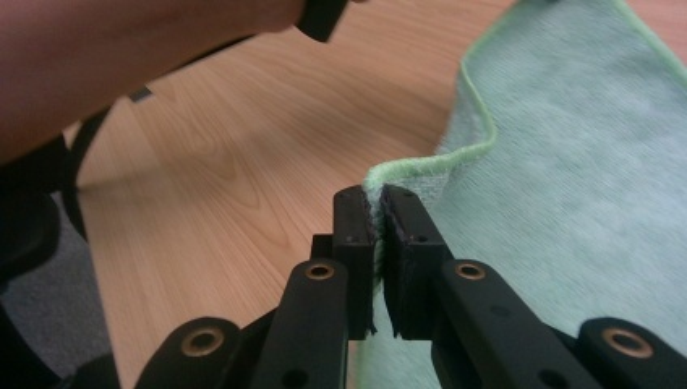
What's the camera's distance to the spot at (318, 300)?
6.3 cm

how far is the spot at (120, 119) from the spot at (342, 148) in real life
23.8 cm

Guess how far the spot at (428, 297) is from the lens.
7.7 cm

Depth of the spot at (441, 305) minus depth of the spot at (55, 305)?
-92.8 cm

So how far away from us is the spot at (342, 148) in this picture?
25.1 cm

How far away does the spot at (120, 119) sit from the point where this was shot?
34.1 cm

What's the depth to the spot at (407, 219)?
8.5 cm

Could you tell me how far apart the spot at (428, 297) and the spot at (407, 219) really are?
1.9 cm

